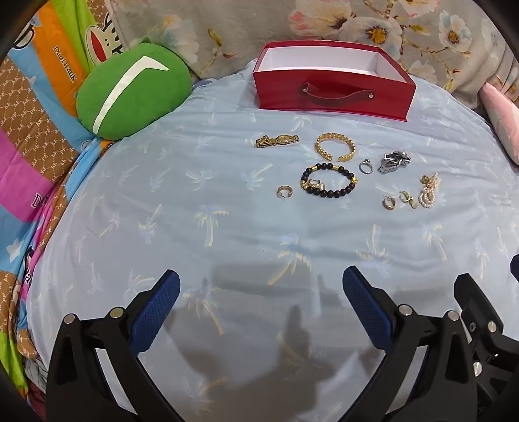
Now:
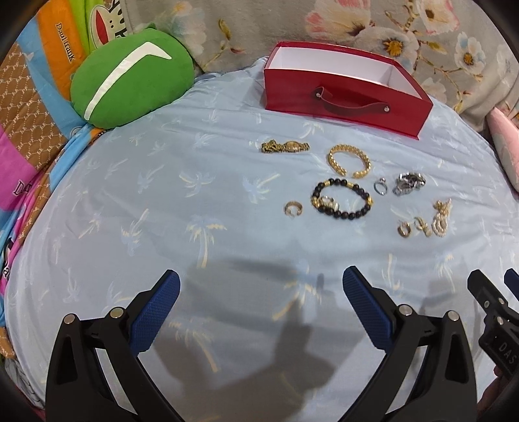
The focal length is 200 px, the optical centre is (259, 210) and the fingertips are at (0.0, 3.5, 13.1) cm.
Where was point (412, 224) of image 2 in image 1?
[397, 198]
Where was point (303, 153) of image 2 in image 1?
[293, 144]
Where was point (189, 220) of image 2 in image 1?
[196, 210]
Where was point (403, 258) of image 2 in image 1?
[388, 228]
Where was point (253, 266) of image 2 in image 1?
[251, 241]
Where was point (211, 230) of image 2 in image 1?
[215, 215]
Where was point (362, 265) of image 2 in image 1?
[348, 236]
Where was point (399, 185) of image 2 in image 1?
[384, 164]
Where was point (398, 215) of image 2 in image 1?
[383, 190]
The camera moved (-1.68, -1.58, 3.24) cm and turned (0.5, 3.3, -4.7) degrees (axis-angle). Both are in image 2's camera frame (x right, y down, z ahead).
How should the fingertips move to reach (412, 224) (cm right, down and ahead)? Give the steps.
In image 1: (397, 198)
Lens distortion: too large to triangulate
Depth ≈ 18.0 cm
Right of the camera ≈ 17.5 cm
Down from the camera ≈ 1.6 cm
Offset = (right, down, depth) - fingertips = (17.5, 1.6, 18.0) - (0.0, 3.5, 13.1) = (17.5, -1.9, 4.9) cm
Between the fingers? no
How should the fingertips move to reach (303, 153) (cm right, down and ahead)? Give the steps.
In image 1: (293, 144)
Lens distortion: small
Corrected for the turn = (293, 144) rotated by (-0.5, -3.3, 4.7) degrees = (286, 149)
Disparity in x = 286 - 303 = -17 px
Pixels from centre = 286 - 259 = 27 px
Depth = (focal length · move right - pixels from centre · move ahead) / disparity = (200 · (-1.68) - 27 · 3.24) / (-17) = (-336 - 87.48) / (-17) = -423.48 / (-17) = 24.9 cm
Right of the camera ≈ 5.7 cm
Down from the camera ≈ -7.5 cm
Offset = (right, down, depth) - fingertips = (5.7, -7.5, 24.9) - (0.0, 3.5, 13.1) = (5.7, -11.0, 11.8) cm
Between the fingers? no
